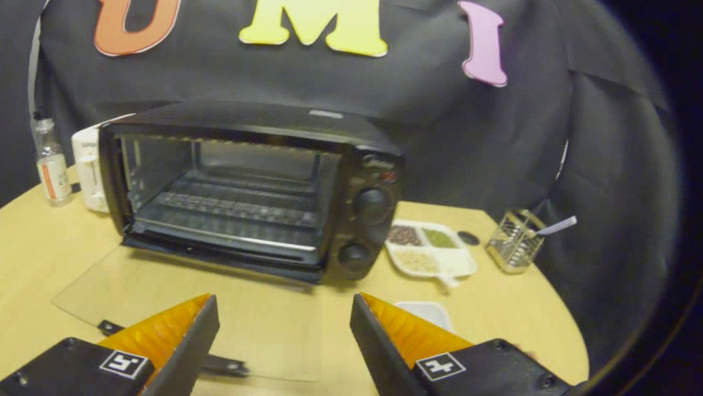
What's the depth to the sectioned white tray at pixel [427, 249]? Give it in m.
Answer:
approximately 0.422 m
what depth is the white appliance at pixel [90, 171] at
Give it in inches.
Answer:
approximately 10.3 in
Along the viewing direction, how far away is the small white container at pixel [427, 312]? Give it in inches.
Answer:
approximately 9.9 in
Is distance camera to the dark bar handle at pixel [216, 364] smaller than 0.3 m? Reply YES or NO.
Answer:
YES
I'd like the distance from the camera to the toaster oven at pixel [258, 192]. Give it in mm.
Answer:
approximately 429 mm
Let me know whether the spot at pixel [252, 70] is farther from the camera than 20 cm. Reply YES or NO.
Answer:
YES
